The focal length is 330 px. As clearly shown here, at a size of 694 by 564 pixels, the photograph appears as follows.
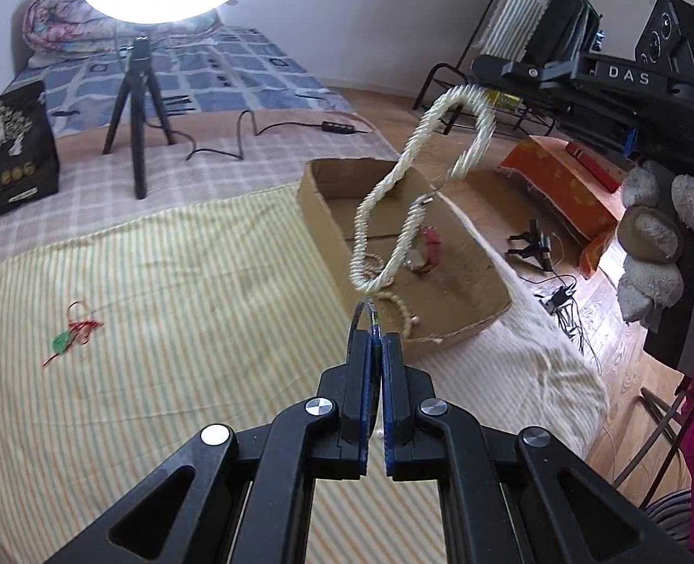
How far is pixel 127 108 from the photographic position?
1.604ft

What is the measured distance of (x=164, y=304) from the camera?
0.28 metres

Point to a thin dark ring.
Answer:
[360, 308]

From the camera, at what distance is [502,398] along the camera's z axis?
12.84 inches

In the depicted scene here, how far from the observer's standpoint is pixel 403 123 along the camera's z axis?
167.1cm

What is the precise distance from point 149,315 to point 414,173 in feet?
1.26

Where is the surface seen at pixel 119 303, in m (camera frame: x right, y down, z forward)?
(-0.217, 0.024, 0.263)

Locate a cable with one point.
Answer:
[337,128]

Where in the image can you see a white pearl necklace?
[400,197]

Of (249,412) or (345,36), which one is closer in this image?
(249,412)

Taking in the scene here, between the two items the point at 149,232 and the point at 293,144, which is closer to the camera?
the point at 149,232

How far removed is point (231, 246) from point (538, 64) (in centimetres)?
232.5

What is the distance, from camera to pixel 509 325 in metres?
0.41

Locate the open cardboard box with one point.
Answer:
(480, 313)

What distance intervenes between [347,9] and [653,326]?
6.292 ft

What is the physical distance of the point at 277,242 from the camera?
37.3 cm

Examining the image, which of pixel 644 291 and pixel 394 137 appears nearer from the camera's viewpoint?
pixel 644 291

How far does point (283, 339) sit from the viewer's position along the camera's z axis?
301 mm

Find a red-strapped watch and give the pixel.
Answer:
(429, 251)

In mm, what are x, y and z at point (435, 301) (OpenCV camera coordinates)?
(104, 24, 382)

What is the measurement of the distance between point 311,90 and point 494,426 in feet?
2.79

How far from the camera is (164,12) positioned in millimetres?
234

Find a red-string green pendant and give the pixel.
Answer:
(65,337)
